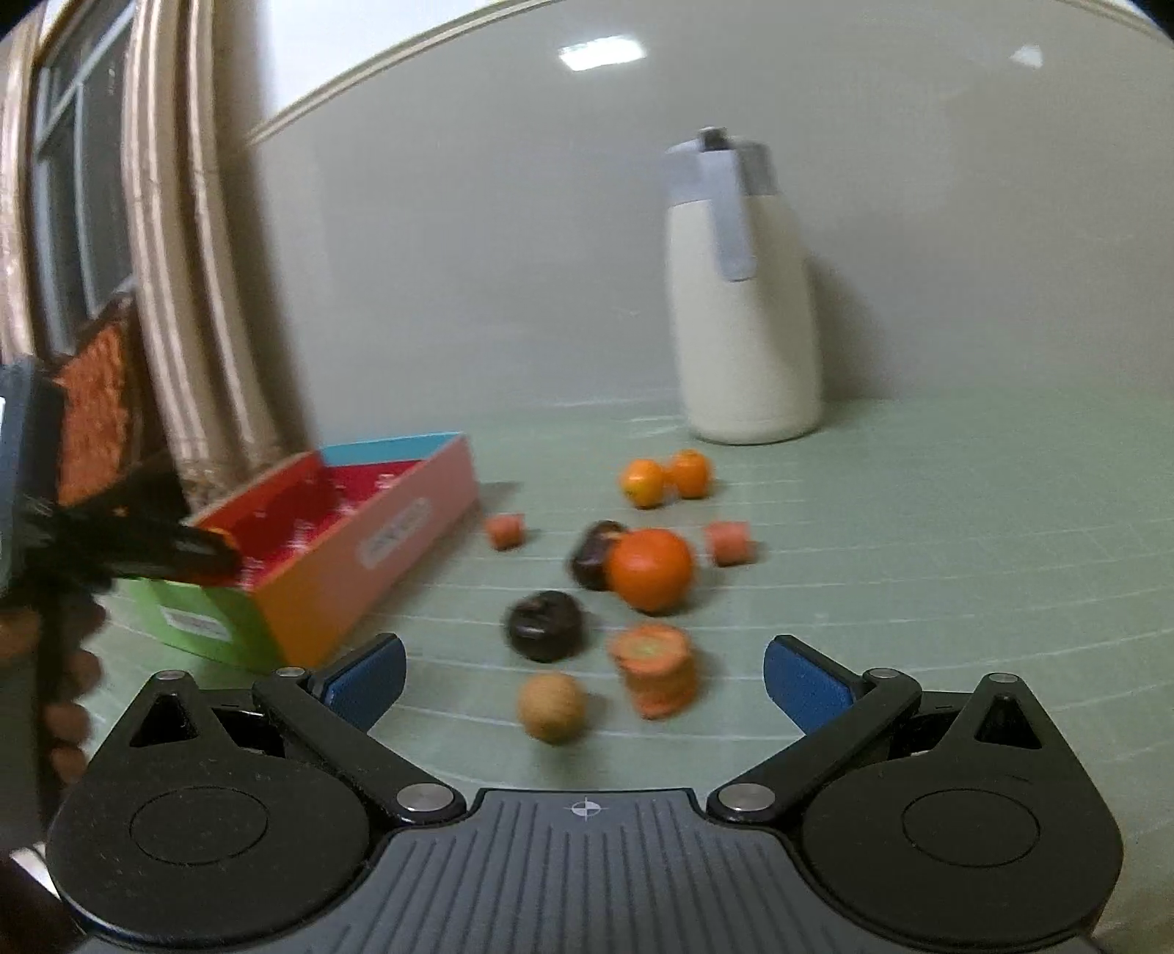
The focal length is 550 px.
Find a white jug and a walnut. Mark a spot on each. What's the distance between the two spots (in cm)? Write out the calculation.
White jug: pixel (743, 292), depth ≈ 39.1 cm
Walnut: pixel (552, 705), depth ≈ 18.6 cm
Difference across the image ≈ 27.1 cm
Depth difference = 39.1 − 18.6 = 20.5 cm
Straight-line distance = √(difference across the image² + depth difference²) = √(27.1² + 20.5²) = 34.0 cm
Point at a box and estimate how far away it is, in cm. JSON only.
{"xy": [411, 507], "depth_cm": 34.8}
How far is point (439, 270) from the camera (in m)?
0.625
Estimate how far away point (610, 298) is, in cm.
57.8
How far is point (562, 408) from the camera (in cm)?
65.0
